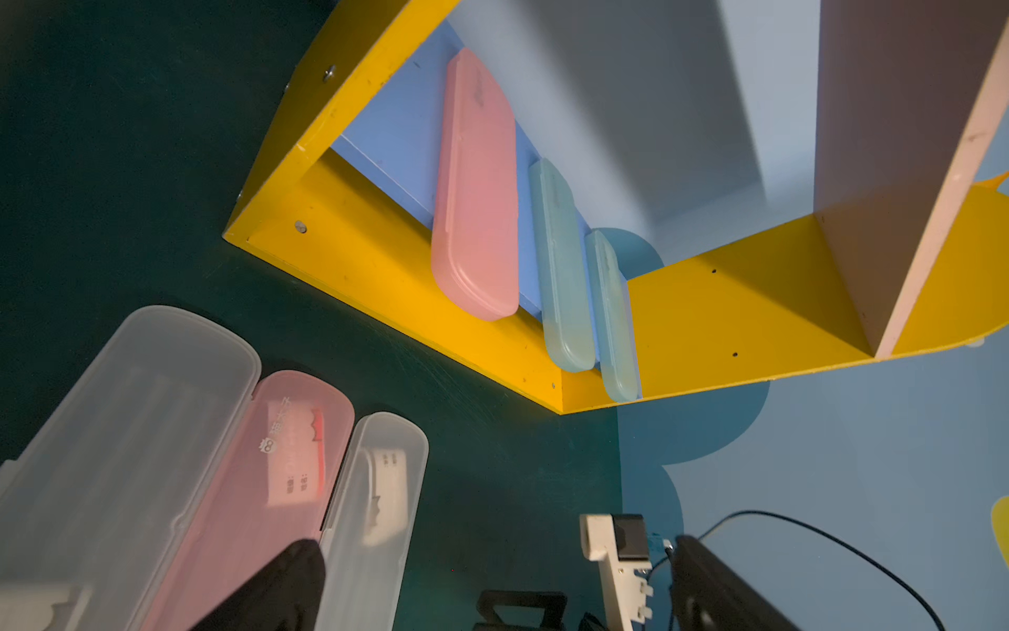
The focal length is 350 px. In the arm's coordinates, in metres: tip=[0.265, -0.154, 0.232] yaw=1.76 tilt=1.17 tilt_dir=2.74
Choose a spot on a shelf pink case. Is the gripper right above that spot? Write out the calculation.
Shelf pink case: at (474, 240)
Going straight down, the gripper lands at: (219, 523)
Error right in the image ≈ 0.052 m
Error up in the image ≈ 0.155 m
Image right, in the arm's axes = (cos(yaw), sin(yaw)) = (cos(1.76), sin(1.76)) = (-0.188, 0.982)
Image up, in the arm's axes = (-sin(yaw), cos(yaw)) = (-0.982, -0.188)
Move = error right × image right + error up × image up = 0.052 × (-0.188, 0.982) + 0.155 × (-0.982, -0.188) = (-0.162, 0.022) m
Target = tip + move = (0.265, -0.154) + (-0.162, 0.022) = (0.103, -0.132) m
Distance to move = √((-0.162)² + 0.022²) = 0.163 m
Lined up (within 0.02 m)? 0.163 ≥ 0.02, so no
